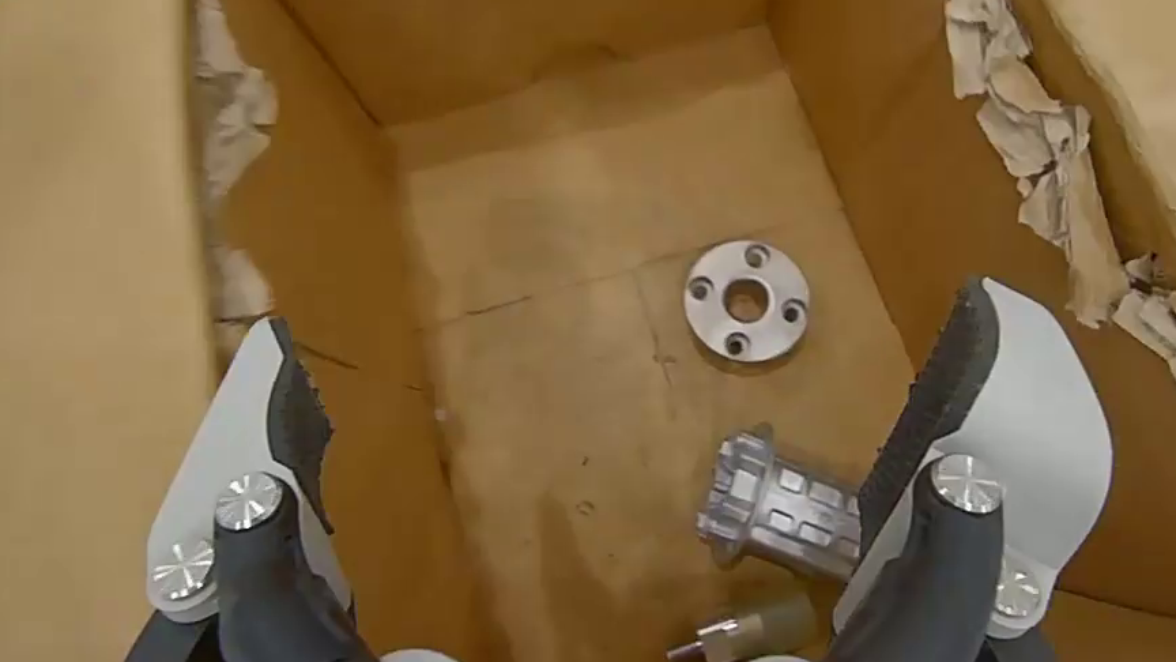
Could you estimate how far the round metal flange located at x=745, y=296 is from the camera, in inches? I'd say 12.0 in.
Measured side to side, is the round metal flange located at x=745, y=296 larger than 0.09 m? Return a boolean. false
